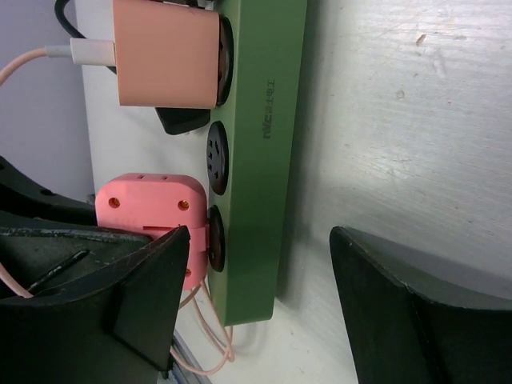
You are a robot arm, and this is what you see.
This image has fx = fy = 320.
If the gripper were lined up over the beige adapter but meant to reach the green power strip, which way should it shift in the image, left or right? right
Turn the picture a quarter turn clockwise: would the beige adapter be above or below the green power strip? above
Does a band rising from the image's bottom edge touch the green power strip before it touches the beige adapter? yes
